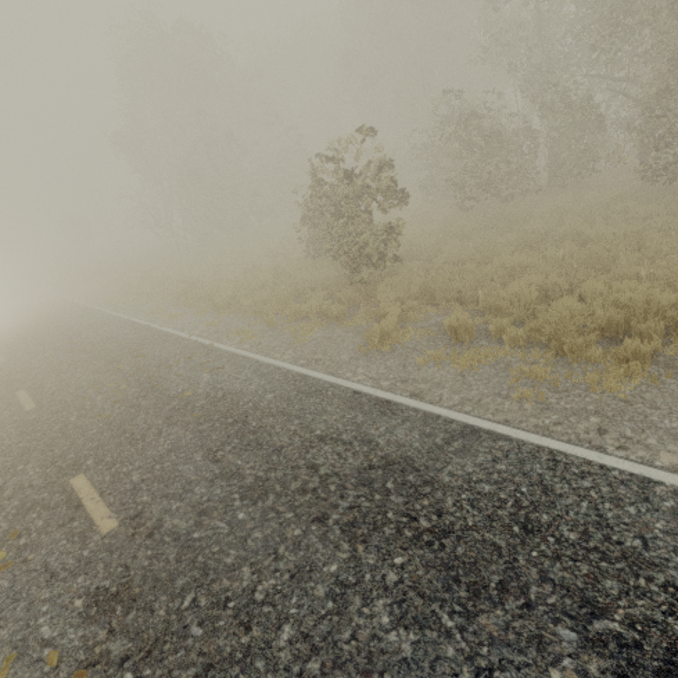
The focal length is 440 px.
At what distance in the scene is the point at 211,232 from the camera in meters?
26.5

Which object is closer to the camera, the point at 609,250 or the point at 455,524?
the point at 455,524

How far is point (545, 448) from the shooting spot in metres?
4.68

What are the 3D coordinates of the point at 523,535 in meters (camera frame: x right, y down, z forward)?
(1.46, 1.56, 3.69)

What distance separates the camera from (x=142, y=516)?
4.67m

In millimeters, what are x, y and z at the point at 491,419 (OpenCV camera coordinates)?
(1820, 956, 5513)

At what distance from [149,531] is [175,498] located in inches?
18.6

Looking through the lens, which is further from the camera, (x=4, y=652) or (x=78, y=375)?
(x=78, y=375)

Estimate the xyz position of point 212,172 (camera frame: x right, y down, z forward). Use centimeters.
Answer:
(-788, -1037, 2678)

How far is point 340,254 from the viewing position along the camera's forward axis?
37.3ft

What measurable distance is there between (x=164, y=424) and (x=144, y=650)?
3.59 m

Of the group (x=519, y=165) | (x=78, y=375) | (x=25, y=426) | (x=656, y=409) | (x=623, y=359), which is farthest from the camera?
(x=519, y=165)

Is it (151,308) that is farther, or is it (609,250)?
(151,308)

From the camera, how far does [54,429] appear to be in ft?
23.2

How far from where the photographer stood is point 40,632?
358 cm

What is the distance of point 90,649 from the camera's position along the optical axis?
11.0 ft

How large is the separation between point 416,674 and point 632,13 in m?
15.8

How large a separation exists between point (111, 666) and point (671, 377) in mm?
6492

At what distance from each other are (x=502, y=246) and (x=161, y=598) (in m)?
11.5

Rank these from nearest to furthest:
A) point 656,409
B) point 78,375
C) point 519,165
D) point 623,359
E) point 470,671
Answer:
point 470,671 → point 656,409 → point 623,359 → point 78,375 → point 519,165

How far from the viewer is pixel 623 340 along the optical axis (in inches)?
266
